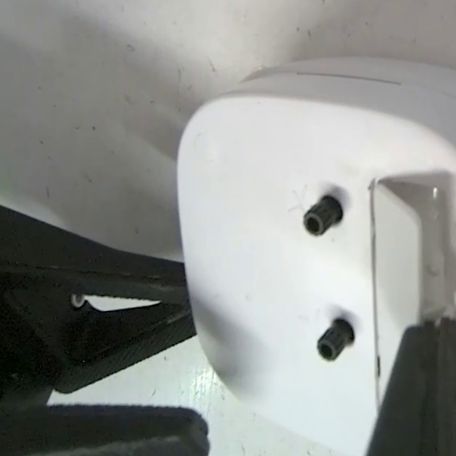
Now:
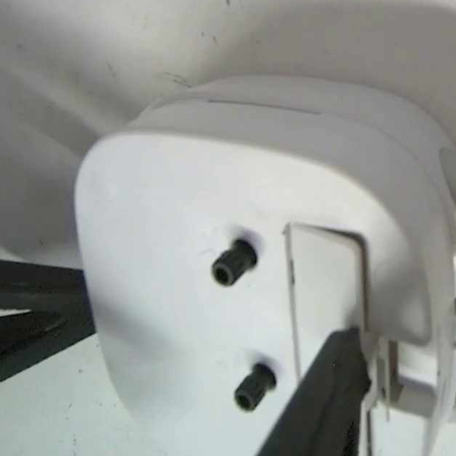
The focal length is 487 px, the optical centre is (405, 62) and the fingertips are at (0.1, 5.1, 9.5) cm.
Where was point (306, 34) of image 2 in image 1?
[395, 24]
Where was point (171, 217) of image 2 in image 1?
[264, 176]
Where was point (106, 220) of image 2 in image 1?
[205, 179]
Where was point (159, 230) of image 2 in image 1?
[253, 188]
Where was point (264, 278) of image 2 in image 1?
[348, 232]
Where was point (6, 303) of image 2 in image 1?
[140, 293]
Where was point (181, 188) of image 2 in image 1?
[275, 147]
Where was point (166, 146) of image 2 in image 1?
[264, 106]
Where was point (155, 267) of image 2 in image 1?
[247, 224]
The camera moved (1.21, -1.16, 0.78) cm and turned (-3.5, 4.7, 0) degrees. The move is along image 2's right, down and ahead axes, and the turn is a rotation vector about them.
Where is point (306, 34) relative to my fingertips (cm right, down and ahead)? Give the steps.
Match in image 1: (395, 24)
Lens distortion: small
Without the rotation = (395, 24) rotated by (3.5, -4.7, 0) degrees = (355, -6)
Parallax in x = 355 - 306 = 49 px
Pixels from centre = 355 - 405 = -50 px
Depth = (focal length * move right - pixels from centre * move ahead) / parallax = (487 * 1.21 - (-50) * 0.78) / 49 = (589.27 - (-39)) / 49 = 628.27 / 49 = 12.8 cm
Right of the camera = (x - centre x) * depth / focal length = (306 - 405) * 12.8 / 487 = -2.6 cm
Down from the camera = (y - centre y) * depth / focal length = (34 - 62) * 12.8 / 487 = -0.7 cm
Offset = (right, down, depth) - fingertips = (-2.6, -0.7, 12.8) - (0.1, 5.1, 9.5) = (-2.7, -5.8, 3.3) cm
Between the fingers? no
